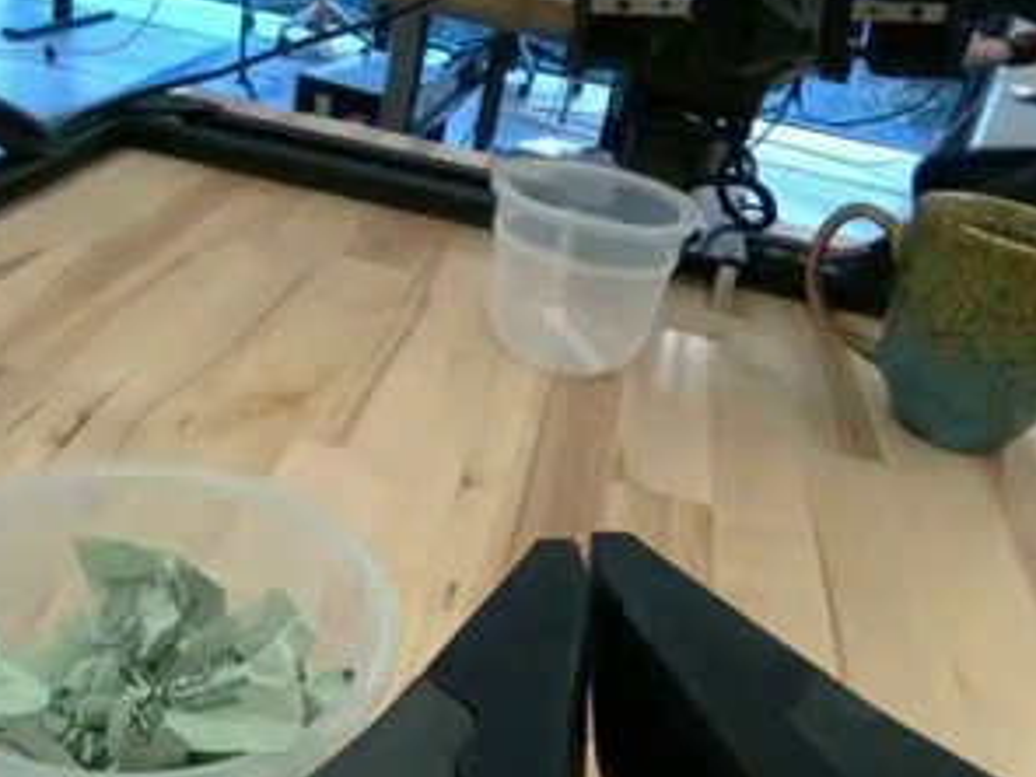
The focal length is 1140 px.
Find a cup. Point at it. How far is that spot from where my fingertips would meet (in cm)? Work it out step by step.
Where the fingertips would meet: pixel (597, 590), depth ≈ 11.0 cm
Cup: pixel (1009, 271), depth ≈ 51.8 cm
Ahead = object depth - fingertip depth = 51.8 - 11.0 = 40.8 cm
Right of the fingertips ≈ 22.7 cm
Down from the fingertips ≈ -7.4 cm
Total distance = sqrt(ahead^2 + right^2 + down^2) = sqrt(40.8^2 + 22.7^2 + (-7.4)^2) = 47.3 cm
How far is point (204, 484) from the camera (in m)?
0.271
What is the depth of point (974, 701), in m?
0.393
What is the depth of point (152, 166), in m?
0.745
